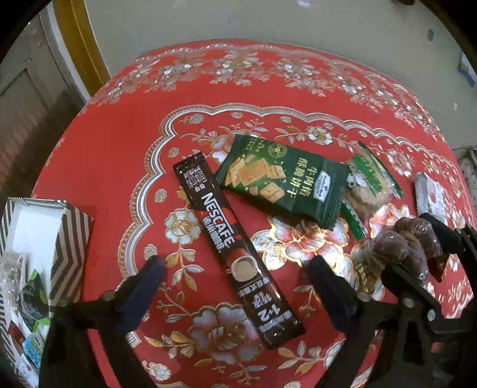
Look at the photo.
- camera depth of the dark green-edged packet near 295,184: 12.0 centimetres
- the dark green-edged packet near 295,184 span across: 4.9 centimetres
